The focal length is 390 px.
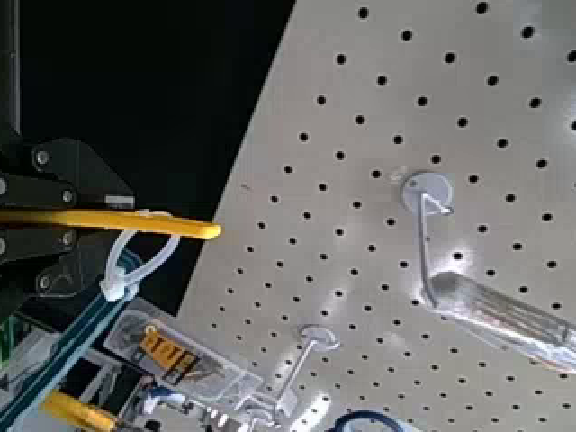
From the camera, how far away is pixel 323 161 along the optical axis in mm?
283

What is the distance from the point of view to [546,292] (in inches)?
11.55

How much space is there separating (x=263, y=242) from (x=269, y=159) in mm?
78

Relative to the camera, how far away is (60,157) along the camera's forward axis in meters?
0.120

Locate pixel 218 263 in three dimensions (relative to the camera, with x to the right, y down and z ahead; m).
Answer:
(-0.064, 0.044, 0.362)

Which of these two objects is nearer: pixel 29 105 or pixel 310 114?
pixel 310 114

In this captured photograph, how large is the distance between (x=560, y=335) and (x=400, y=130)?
14.8cm

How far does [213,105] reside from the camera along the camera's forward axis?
0.991 feet

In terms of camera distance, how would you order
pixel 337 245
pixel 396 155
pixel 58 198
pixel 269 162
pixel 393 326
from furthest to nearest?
pixel 393 326 > pixel 337 245 > pixel 269 162 > pixel 396 155 > pixel 58 198

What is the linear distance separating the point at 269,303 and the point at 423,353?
5.92 inches

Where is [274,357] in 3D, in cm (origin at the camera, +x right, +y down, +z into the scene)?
(-1.4, 15.0, 41.2)

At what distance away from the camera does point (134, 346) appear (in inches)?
11.76

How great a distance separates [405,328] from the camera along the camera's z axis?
1.136ft

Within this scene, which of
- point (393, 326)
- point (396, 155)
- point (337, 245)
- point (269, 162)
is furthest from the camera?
point (393, 326)

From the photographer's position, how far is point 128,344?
299 millimetres

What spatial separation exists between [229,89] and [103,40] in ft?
0.358

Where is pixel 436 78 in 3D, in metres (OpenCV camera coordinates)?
(0.091, -0.085, 0.237)

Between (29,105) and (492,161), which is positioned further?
(29,105)

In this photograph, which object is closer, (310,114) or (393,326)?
(310,114)

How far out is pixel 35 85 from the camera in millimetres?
340

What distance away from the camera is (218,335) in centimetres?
41.7

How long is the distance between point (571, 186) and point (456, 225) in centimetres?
7.5

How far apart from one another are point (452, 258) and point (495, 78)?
0.438 ft
